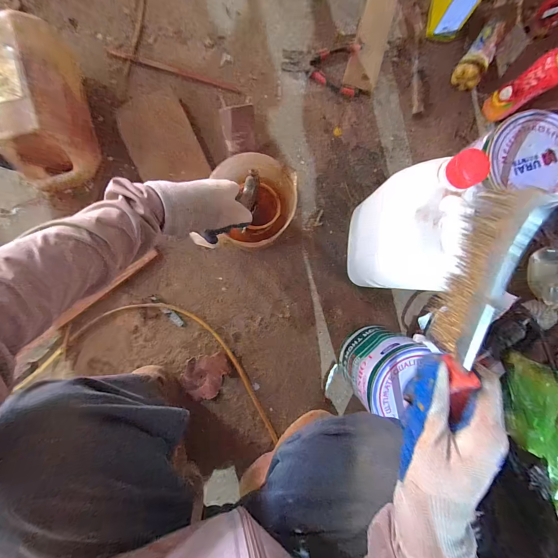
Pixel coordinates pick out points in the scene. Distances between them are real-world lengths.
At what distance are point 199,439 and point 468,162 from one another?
0.730 m

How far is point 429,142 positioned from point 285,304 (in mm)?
501

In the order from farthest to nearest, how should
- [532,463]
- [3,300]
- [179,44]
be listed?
[179,44], [532,463], [3,300]

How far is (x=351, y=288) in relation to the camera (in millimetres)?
614

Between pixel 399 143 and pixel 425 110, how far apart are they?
9.3 centimetres

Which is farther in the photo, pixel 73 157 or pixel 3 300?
pixel 73 157

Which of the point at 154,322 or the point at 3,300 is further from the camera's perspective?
the point at 154,322

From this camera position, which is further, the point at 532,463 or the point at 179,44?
the point at 179,44

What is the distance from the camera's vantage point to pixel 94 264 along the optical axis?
0.776ft

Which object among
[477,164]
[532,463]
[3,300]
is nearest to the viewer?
[3,300]

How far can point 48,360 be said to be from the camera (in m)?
0.598

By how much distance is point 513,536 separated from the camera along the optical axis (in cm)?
49.9

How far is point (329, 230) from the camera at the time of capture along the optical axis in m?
0.619

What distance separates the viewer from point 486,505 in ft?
1.782

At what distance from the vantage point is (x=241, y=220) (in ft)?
1.076

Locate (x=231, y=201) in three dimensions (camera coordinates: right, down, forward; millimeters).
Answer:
(-56, -91, 319)

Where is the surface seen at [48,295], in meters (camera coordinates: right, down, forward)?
(-0.182, 0.013, 0.214)

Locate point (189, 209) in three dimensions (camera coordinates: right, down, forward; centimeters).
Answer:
(-9.1, -7.0, 27.4)

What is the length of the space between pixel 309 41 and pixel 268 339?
0.678 meters

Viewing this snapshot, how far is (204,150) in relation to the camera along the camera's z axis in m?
0.604

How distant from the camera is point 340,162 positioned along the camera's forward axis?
61.9cm

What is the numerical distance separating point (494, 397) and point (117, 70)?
0.835 metres

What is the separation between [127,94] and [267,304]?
1.823 feet
